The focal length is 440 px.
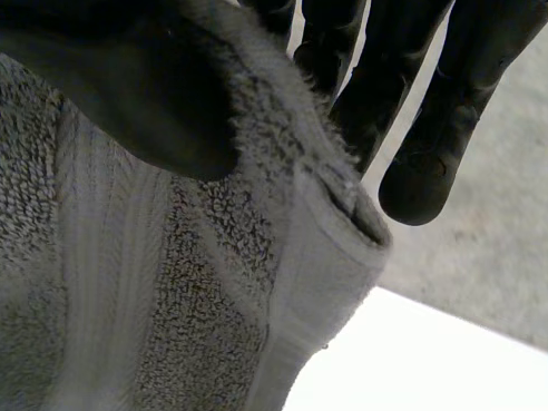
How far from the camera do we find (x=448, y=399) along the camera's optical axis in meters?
0.365

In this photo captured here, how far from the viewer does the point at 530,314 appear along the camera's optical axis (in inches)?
22.28

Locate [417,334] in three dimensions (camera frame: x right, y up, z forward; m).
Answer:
(0.160, -0.144, 0.482)

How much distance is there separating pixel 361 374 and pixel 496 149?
0.351m

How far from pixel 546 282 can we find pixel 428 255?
148mm

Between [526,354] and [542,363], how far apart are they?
0.019 meters

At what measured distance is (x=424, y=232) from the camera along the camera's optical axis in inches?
23.22

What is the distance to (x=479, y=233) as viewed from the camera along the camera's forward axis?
57.0 centimetres

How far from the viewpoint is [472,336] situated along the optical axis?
52.8 centimetres

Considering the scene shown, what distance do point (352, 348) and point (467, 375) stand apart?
119 mm

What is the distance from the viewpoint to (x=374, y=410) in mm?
321

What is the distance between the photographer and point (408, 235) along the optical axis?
59.7cm

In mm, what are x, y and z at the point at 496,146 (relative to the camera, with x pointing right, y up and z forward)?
(279, 74, 552)

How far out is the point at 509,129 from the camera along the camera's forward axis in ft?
1.789

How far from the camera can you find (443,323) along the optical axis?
53.9 cm

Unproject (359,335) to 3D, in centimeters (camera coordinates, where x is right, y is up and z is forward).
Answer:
(8.6, -13.1, 43.7)
